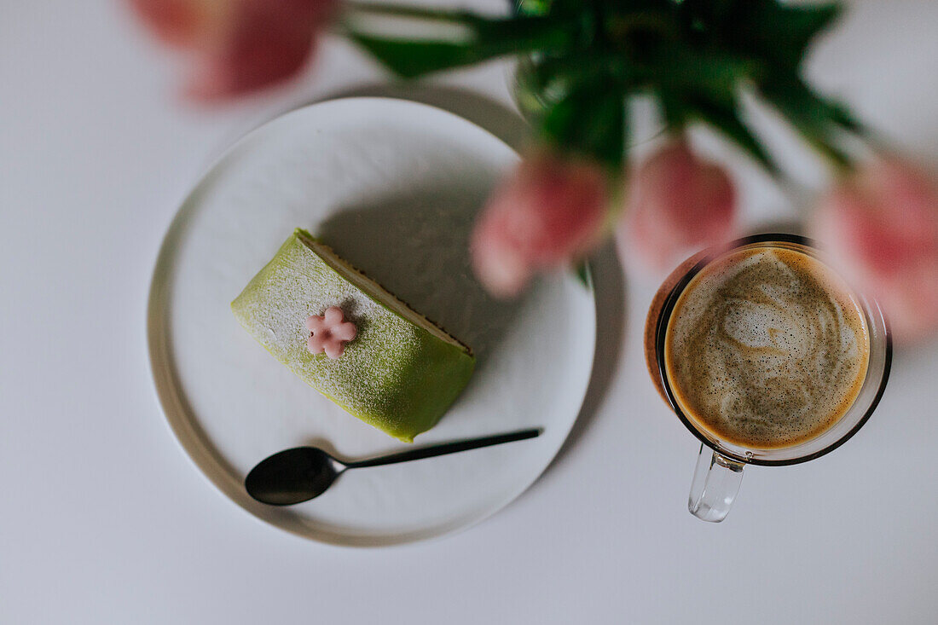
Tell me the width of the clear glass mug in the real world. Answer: roughly 93 millimetres
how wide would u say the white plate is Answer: roughly 204 millimetres
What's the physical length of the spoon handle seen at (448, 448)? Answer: roughly 90 millimetres
